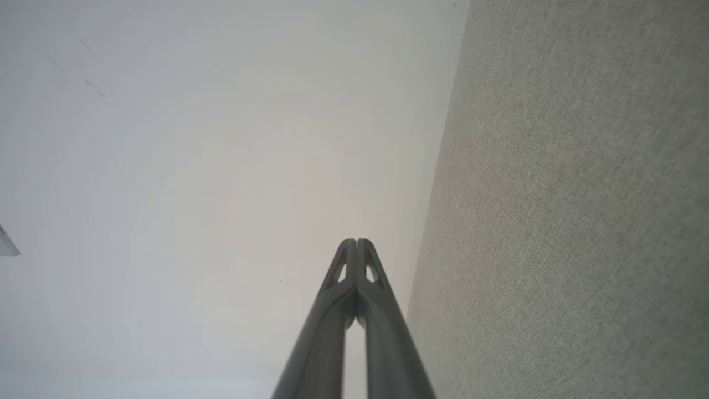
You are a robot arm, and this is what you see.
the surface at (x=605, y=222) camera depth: 0.128 m
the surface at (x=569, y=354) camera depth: 0.149 m
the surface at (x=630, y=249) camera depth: 0.116 m
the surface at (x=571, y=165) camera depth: 0.148 m
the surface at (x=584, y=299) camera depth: 0.139 m
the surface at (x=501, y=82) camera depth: 0.219 m
